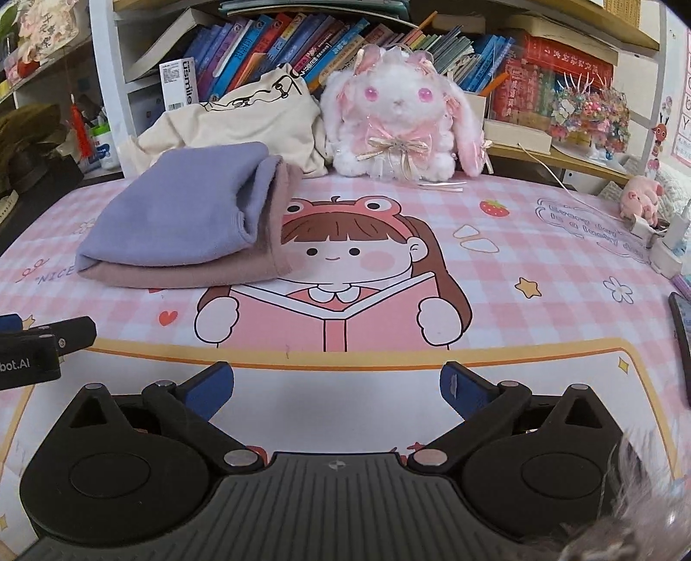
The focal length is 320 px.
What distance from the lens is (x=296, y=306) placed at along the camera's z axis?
9.12 inches

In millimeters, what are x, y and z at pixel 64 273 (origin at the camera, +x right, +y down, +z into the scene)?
(-308, -16, 274)

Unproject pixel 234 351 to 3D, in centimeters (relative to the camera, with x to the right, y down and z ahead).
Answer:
(-6.5, 4.2, 20.2)

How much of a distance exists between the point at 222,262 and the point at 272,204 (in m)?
0.065

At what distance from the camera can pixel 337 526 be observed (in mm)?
40

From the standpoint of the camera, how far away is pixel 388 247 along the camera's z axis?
0.924 ft

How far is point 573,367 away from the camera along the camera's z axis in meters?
0.178

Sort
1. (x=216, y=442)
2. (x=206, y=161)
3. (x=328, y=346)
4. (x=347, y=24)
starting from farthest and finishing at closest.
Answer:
1. (x=347, y=24)
2. (x=206, y=161)
3. (x=328, y=346)
4. (x=216, y=442)

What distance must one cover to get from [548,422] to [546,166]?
469 millimetres

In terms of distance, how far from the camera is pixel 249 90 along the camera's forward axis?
16.37 inches

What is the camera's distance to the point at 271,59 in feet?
1.333

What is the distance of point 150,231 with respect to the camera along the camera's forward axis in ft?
0.769

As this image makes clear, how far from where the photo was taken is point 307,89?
41.6 centimetres

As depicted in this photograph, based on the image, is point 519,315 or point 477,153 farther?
point 477,153

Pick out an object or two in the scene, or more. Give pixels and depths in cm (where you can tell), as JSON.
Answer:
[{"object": "small pig toy", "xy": [639, 196]}, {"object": "charger", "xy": [665, 242]}, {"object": "crumpled cream garment", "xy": [242, 117], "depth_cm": 40.1}, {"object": "phone", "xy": [685, 332]}]

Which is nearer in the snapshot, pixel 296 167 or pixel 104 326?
pixel 104 326

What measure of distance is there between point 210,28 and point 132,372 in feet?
1.724

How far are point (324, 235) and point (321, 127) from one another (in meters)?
0.178
